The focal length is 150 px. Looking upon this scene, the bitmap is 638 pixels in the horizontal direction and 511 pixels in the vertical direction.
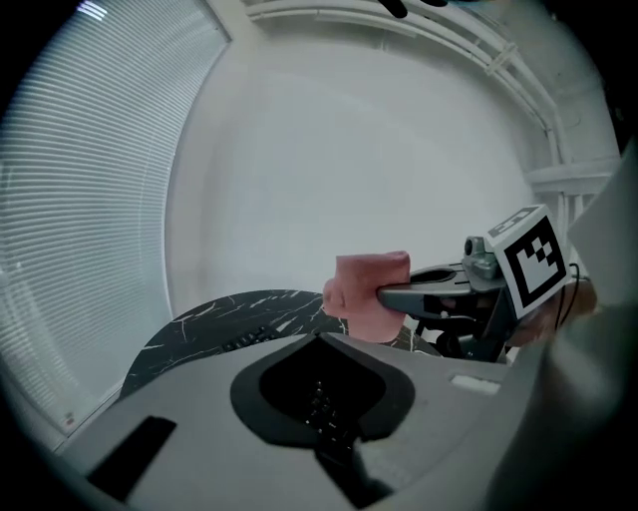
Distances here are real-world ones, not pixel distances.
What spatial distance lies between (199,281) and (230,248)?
428 millimetres

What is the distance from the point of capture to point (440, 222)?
79.8 cm

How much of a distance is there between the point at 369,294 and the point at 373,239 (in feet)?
2.449

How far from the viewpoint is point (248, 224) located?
0.911 m

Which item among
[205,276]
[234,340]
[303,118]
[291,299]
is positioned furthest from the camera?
[205,276]

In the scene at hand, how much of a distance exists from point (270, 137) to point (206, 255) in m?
0.941

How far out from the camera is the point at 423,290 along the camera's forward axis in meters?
0.126

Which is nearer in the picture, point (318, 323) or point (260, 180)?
point (318, 323)

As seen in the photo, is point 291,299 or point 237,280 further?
point 237,280

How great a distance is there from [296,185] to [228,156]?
555 millimetres

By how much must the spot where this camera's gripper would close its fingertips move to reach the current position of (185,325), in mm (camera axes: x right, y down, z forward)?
(-354, 128, 185)

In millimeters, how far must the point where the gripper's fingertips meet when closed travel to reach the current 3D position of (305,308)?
452

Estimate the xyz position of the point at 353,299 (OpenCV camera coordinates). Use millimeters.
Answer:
(44, 56, 185)

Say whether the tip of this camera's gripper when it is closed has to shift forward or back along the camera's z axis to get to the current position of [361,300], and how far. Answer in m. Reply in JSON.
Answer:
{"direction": "forward", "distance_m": 0.073}

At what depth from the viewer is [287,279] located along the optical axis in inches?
37.59

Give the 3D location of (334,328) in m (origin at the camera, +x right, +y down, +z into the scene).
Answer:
(0.050, 0.231, 0.448)

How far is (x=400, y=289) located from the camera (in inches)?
5.77

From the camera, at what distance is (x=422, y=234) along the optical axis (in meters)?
0.826

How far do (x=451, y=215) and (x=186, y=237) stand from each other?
1.800m

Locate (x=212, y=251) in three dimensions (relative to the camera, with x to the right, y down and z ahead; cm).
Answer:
(-77.5, -3.8, 96.9)

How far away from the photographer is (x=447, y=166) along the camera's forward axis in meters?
0.718

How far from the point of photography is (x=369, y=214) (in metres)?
0.835

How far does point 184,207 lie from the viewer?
2.563 ft

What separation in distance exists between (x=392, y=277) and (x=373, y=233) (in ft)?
2.460

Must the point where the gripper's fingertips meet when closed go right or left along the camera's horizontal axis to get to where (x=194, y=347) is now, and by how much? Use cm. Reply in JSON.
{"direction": "left", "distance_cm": 28.3}

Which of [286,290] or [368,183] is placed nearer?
[286,290]

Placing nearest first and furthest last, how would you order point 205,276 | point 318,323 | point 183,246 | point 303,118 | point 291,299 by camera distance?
1. point 318,323
2. point 291,299
3. point 303,118
4. point 183,246
5. point 205,276
